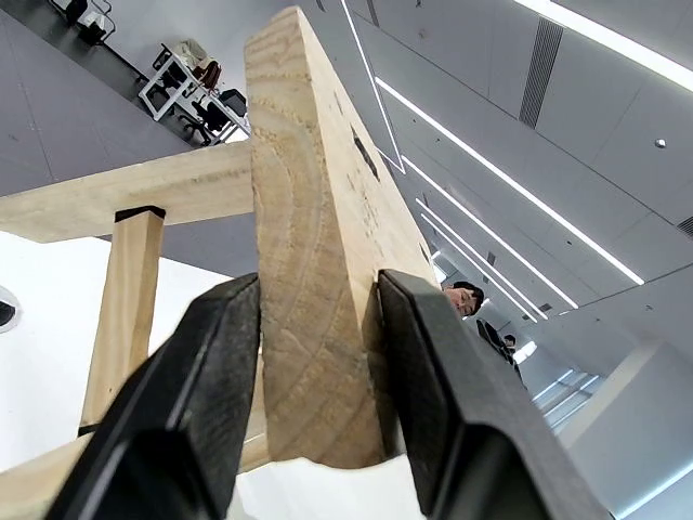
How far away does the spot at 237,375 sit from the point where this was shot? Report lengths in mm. 71 millimetres
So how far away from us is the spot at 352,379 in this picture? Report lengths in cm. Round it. 7 centimetres
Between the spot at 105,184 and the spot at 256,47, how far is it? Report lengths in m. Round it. 0.10 metres
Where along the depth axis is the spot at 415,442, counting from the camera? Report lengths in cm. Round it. 6 centimetres
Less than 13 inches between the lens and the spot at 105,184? yep
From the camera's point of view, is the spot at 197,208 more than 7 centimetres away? yep
